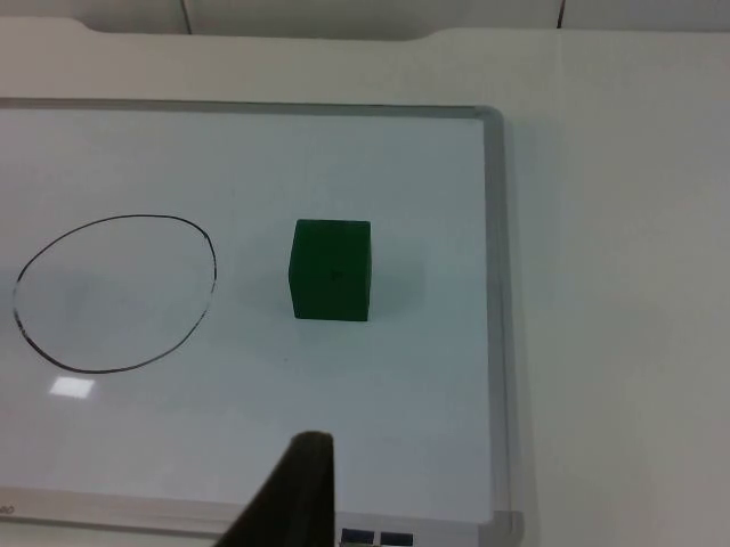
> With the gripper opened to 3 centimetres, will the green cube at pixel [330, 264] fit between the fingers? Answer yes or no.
no
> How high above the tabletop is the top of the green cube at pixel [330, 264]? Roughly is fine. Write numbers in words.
six centimetres
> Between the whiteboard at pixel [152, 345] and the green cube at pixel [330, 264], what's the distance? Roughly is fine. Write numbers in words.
thirteen centimetres
